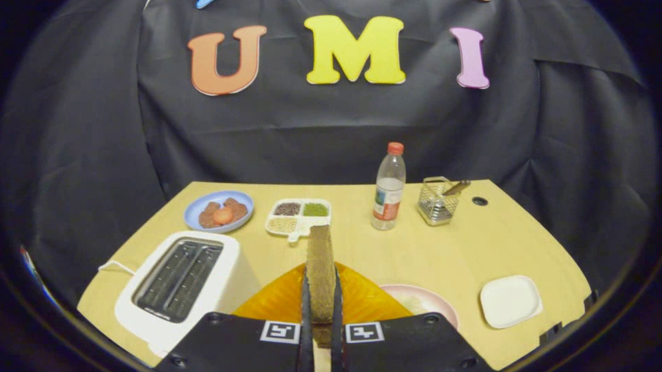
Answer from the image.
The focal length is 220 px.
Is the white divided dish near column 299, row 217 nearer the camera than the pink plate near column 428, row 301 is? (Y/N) N
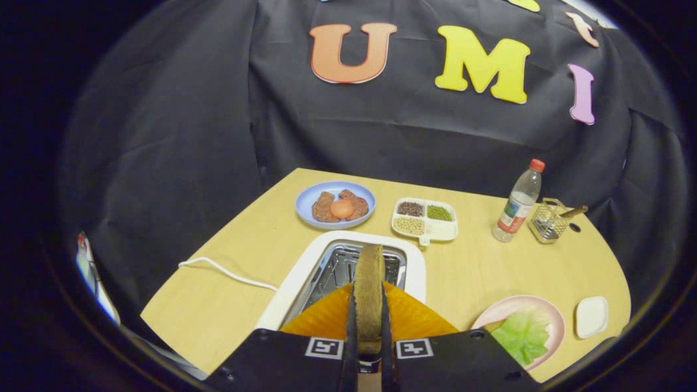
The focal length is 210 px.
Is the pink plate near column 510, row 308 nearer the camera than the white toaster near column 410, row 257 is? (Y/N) N
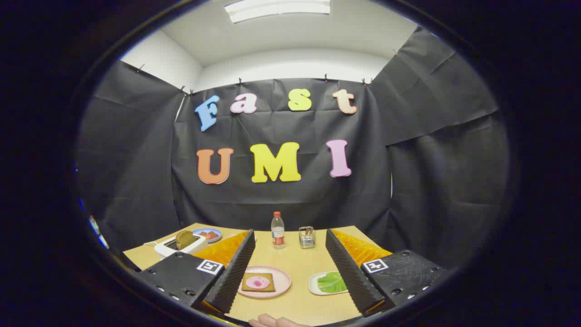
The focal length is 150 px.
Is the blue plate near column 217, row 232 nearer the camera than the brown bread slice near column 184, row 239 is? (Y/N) N
